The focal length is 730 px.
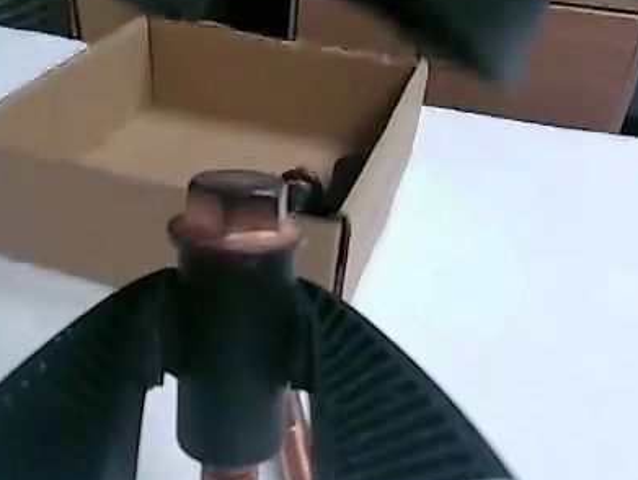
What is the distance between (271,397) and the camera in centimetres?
12.6

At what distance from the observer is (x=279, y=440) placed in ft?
0.434

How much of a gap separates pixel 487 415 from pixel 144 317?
15.8cm

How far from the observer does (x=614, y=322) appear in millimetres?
291

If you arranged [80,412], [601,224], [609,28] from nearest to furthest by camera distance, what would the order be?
[80,412], [601,224], [609,28]

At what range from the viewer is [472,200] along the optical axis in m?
0.360

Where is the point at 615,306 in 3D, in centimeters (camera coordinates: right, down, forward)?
(11.5, 2.5, 30.0)

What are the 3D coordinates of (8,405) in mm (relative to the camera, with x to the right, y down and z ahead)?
(-40, 21, 93)

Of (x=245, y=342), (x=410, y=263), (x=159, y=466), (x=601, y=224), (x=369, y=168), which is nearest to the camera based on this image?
(x=245, y=342)

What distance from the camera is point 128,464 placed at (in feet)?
0.321

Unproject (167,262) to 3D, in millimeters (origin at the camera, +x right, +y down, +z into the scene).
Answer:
(-55, 8, 263)

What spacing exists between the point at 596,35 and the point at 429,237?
852 mm

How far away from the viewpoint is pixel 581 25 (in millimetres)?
1052

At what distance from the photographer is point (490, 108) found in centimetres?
116.6

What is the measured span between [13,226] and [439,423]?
0.735ft

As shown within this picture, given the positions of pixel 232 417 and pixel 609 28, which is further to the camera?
pixel 609 28

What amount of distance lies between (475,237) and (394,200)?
4.3cm

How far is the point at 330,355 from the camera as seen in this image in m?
0.110

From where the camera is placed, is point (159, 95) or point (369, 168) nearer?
point (369, 168)

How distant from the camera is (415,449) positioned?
3.61 inches

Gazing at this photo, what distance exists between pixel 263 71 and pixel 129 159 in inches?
3.32

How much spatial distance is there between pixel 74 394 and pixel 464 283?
0.225 meters
